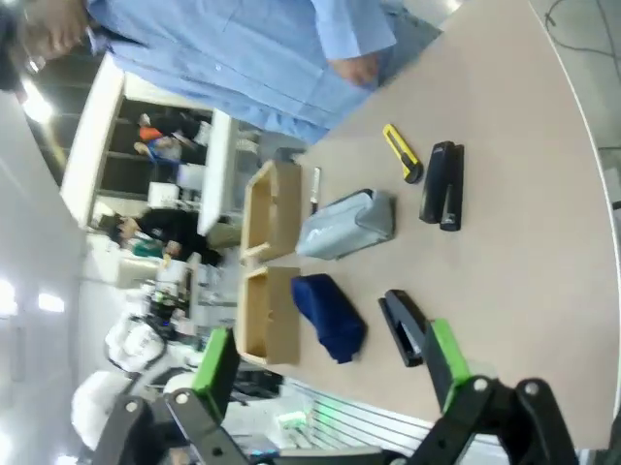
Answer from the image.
the navy pouch @ (329, 315) distance from viewpoint = 0.602 meters
camera-to-point at (55, 220) distance = 3.418 meters
distance from the point at (201, 130) to the navy pouch @ (329, 315) = 5.244 meters
estimated depth of the point at (558, 199) = 0.315 meters
distance from the point at (389, 122) to the point at (558, 199) = 0.364 meters
the point at (562, 342) depth = 0.290 meters
